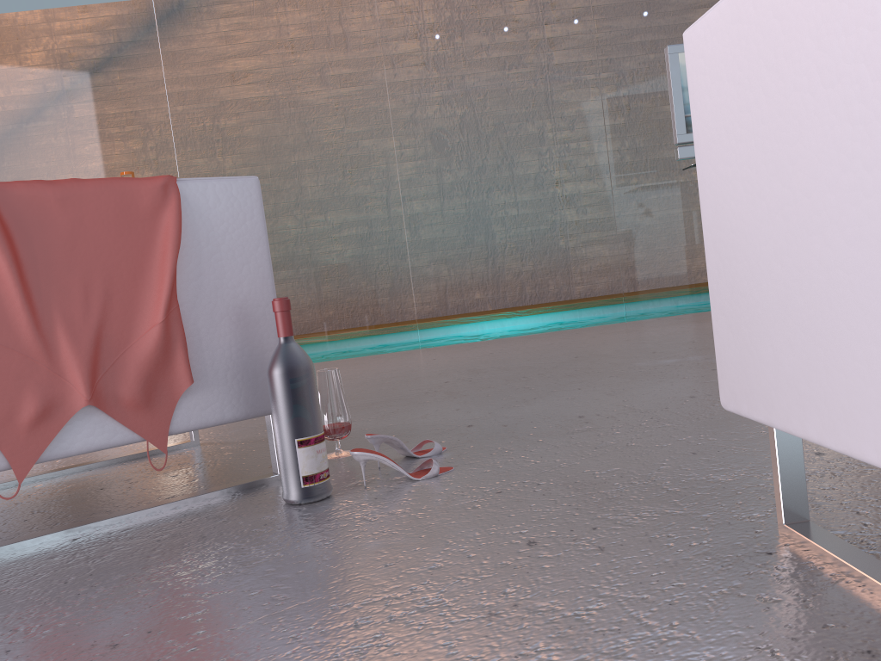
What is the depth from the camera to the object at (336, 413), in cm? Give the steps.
Opposite edges: (329, 368), (342, 457)
Physical size across the view ≈ 23.9 cm
Size in pixels = √((342 - 329)² + (457 - 368)²) = 90 px
Focal length ≈ 760 px
Distance = focal length · physical size / size in pixels = 760 · 23.9 / 90 = 201.8 cm
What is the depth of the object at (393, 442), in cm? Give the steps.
Opposite edges: (366, 438), (446, 447)
Physical size across the view ≈ 20.0 cm
Size in pixels = √((446 - 366)² + (447 - 438)²) = 81 px
Distance = focal length · physical size / size in pixels = 760 · 20.0 / 81 = 187.7 cm
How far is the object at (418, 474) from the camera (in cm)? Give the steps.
Opposite edges: (360, 465), (452, 467)
Physical size across the view ≈ 20.6 cm
Size in pixels = √((452 - 360)² + (467 - 465)²) = 92 px
Distance = focal length · physical size / size in pixels = 760 · 20.6 / 92 = 170.2 cm
